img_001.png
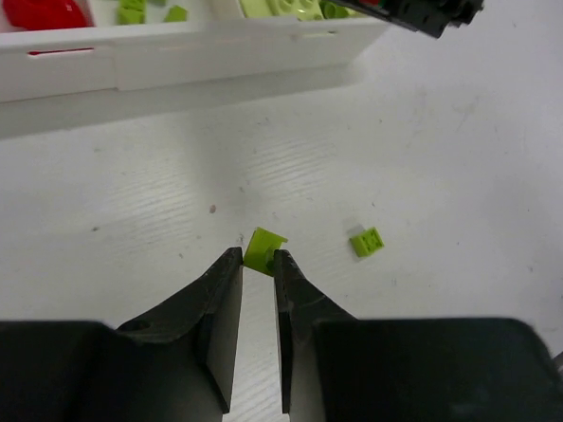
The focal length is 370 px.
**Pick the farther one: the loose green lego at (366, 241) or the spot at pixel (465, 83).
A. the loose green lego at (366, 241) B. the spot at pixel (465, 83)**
B.

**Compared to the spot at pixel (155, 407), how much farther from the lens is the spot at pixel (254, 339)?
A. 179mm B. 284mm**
A.

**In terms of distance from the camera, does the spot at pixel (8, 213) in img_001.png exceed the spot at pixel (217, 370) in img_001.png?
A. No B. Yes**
B.

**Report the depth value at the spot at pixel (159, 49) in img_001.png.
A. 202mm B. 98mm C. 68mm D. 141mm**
A.

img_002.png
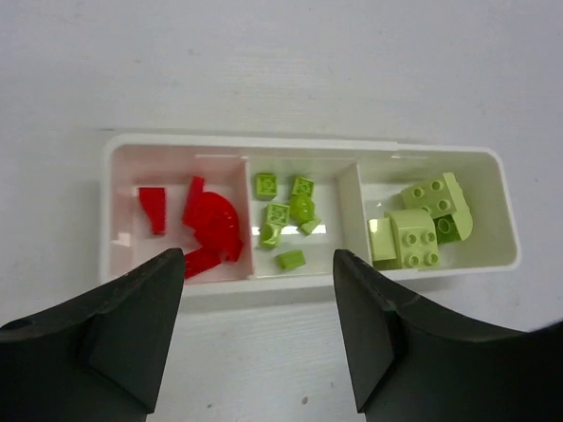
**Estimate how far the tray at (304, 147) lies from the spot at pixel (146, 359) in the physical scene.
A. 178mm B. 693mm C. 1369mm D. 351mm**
A.

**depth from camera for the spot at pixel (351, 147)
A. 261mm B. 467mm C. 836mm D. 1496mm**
A.

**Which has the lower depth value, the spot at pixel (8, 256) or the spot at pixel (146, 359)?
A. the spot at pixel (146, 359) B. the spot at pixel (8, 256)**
A.

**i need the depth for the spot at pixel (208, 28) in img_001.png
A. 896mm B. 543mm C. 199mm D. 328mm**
C.

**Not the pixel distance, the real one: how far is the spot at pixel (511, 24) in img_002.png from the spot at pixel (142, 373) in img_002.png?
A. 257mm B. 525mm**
B.

